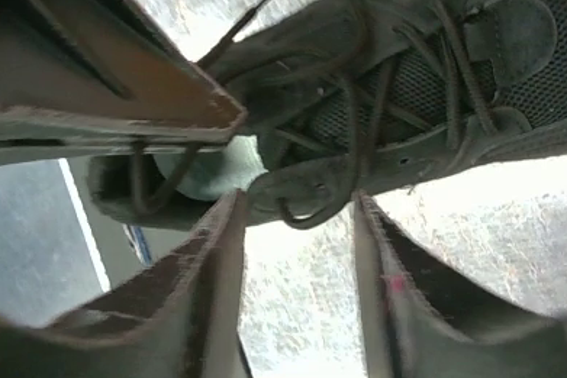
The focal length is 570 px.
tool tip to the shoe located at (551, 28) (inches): 3.9
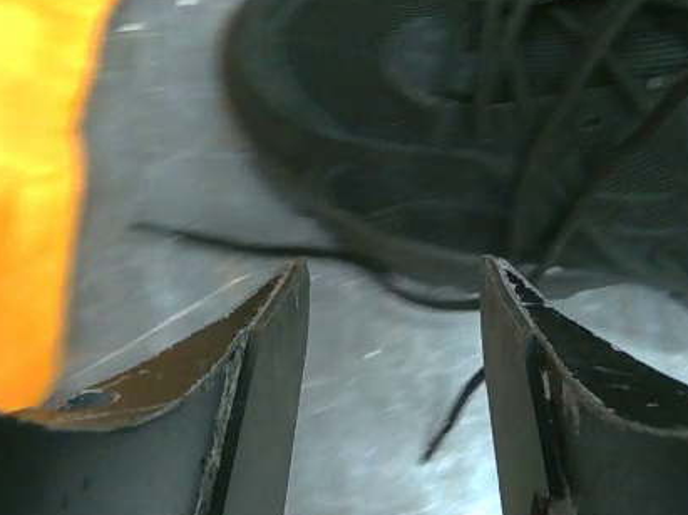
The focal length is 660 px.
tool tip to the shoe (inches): 3.1
